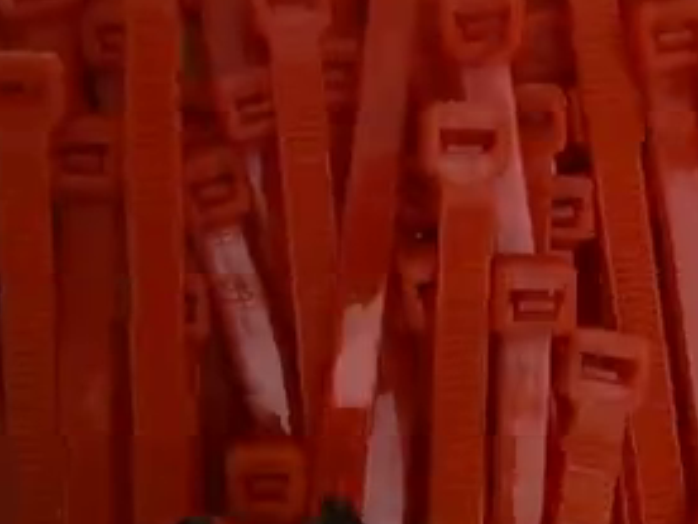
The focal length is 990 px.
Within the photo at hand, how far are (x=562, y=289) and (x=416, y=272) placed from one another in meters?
0.016

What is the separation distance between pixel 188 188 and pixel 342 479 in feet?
0.120

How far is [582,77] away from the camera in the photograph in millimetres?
117

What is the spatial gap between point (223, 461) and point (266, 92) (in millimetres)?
42

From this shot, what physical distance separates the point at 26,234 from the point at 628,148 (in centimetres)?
7.0

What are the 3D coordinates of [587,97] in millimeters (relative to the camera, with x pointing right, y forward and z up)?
(28, 117, 19)

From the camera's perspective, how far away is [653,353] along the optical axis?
11.8 cm

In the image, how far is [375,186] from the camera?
0.366ft

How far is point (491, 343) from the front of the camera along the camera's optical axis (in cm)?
11.2

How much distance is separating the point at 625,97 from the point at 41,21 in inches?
2.72

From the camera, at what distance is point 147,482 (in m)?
0.108

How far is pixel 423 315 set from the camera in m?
0.111

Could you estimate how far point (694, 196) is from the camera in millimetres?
119

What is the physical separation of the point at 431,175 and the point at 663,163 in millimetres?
29

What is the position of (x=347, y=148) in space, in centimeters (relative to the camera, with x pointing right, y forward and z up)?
(0.0, 11.3, 1.3)

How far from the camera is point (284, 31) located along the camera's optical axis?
0.364 ft

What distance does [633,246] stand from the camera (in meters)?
0.118

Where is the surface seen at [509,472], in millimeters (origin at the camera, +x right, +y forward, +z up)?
(18, 113, -23)
